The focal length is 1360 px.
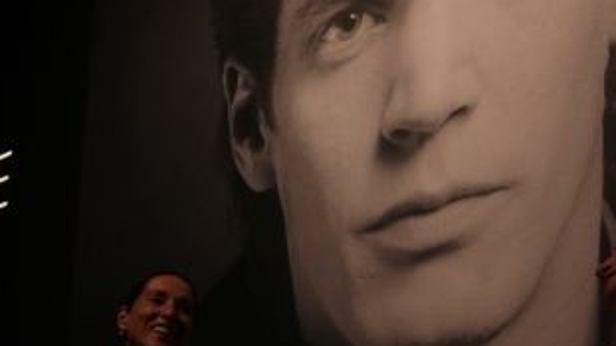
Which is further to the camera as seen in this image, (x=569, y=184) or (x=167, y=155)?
(x=167, y=155)

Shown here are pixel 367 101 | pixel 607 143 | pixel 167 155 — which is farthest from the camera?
pixel 167 155

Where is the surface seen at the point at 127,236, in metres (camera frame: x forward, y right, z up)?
(3.52, -0.47, -0.16)

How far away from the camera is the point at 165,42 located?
3.64 meters

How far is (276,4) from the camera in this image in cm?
332

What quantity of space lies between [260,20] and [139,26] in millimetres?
516

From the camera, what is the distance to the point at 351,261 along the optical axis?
2.97 metres

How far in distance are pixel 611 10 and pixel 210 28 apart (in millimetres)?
1262

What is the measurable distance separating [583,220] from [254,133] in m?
1.04

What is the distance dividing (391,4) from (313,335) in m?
0.75

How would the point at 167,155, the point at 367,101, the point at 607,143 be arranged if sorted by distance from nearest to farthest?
the point at 607,143, the point at 367,101, the point at 167,155

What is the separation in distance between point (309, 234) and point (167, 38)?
82cm

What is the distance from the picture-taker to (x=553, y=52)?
2.63 m

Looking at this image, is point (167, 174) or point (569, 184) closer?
point (569, 184)

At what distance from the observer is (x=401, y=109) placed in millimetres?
2905

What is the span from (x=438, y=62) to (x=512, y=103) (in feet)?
0.76

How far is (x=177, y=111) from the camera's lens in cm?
354

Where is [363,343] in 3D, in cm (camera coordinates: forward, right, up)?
(291, 12, -36)

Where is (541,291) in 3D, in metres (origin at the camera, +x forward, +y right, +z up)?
(2.58, 0.44, -0.23)

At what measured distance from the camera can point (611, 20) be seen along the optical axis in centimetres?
254

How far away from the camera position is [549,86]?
8.59ft

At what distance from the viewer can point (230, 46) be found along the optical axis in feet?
11.2

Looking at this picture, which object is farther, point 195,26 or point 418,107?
point 195,26
